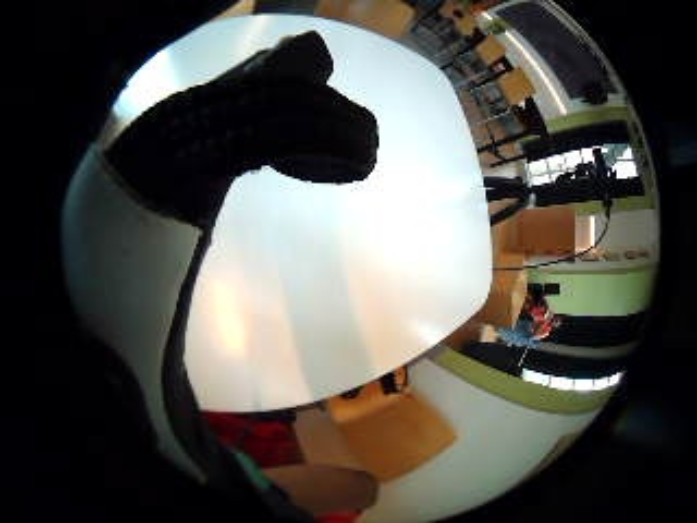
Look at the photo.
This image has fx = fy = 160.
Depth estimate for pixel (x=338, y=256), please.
19.3 cm

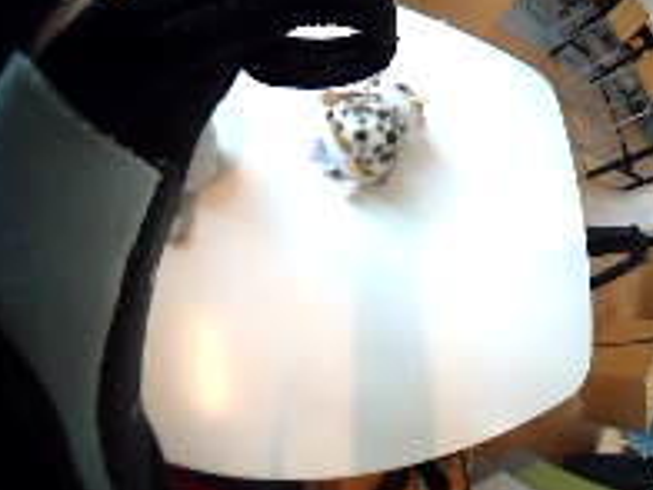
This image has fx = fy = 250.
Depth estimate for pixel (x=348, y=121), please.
22.6 cm

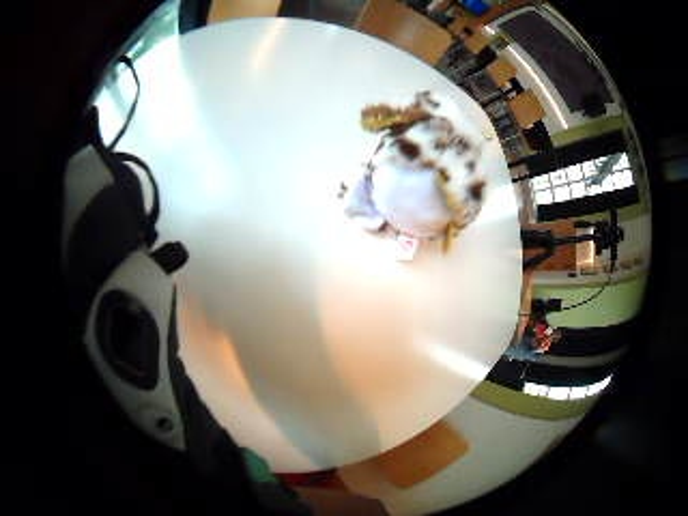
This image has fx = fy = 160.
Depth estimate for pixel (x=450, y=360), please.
17.9 cm

